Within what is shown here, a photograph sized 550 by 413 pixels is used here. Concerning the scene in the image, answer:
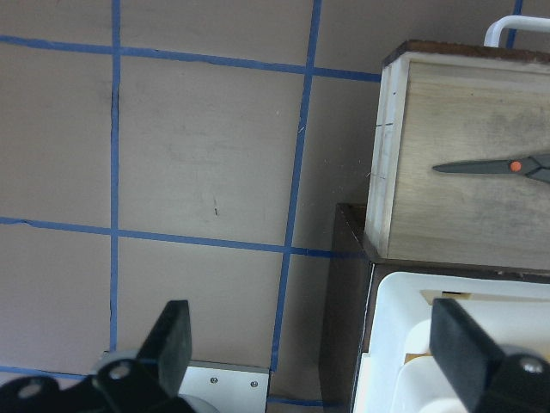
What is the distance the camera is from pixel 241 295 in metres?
0.571

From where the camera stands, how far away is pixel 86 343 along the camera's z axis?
1.944ft

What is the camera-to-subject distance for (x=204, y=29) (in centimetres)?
48.8

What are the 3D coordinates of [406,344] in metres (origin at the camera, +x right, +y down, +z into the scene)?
(0.083, 0.093, 0.270)

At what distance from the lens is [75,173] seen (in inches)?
20.93

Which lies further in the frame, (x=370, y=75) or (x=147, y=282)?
(x=147, y=282)

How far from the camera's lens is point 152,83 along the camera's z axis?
1.650 feet

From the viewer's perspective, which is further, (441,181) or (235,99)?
(235,99)

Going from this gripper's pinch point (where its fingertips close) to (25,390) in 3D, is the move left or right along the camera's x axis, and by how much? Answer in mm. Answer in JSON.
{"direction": "left", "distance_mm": 70}

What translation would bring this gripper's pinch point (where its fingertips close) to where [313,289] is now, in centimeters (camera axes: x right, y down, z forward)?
(3.3, 8.0, 40.9)

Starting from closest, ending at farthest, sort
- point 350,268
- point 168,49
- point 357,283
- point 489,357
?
1. point 489,357
2. point 357,283
3. point 350,268
4. point 168,49

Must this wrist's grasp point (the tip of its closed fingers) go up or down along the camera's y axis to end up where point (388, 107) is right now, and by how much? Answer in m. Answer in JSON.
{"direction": "up", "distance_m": 0.129}

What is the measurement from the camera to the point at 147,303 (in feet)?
1.888

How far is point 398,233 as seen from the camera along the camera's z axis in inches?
16.28

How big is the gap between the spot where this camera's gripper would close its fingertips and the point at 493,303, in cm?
20.0

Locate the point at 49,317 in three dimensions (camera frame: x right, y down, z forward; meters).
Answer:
(-0.338, 0.164, 0.583)

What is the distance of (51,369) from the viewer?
0.604m

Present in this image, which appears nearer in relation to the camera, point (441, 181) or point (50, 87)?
point (441, 181)

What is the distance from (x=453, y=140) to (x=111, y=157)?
0.414 meters

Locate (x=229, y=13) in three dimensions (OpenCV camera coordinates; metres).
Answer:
(-0.063, -0.231, 0.483)

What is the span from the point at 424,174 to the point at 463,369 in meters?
0.311

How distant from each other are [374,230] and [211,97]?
263mm

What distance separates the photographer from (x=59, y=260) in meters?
0.561

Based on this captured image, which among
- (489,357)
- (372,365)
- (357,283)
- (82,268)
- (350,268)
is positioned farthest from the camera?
(82,268)

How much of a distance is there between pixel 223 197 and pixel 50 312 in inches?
12.20

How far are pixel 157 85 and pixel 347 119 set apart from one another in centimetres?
24.3

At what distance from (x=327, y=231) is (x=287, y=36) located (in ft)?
0.832
